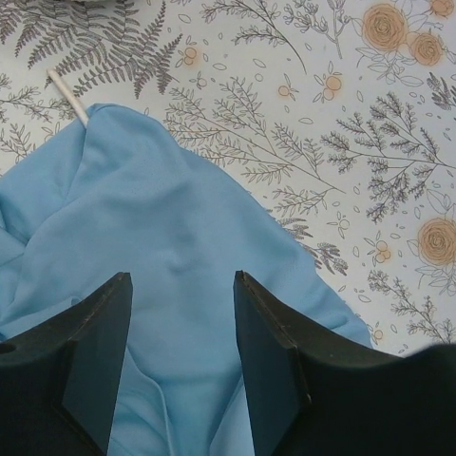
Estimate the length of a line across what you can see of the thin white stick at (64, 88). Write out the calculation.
Actual span ≈ 4.8 cm
Edge pixels: (50, 69), (88, 122)
Span in pixels = √((88 - 50)² + (122 - 69)²) = 65 px
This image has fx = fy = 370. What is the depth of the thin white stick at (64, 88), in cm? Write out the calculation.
Distance = focal length × actual span / span in pixels = 370 × 4.8 / 65 = 27.3 cm
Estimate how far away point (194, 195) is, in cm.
26.1
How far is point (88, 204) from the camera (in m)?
0.255
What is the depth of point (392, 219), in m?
0.302
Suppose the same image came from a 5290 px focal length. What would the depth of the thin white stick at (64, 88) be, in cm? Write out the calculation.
Distance = focal length × actual span / span in pixels = 5290 × 4.8 / 65 = 390.6 cm
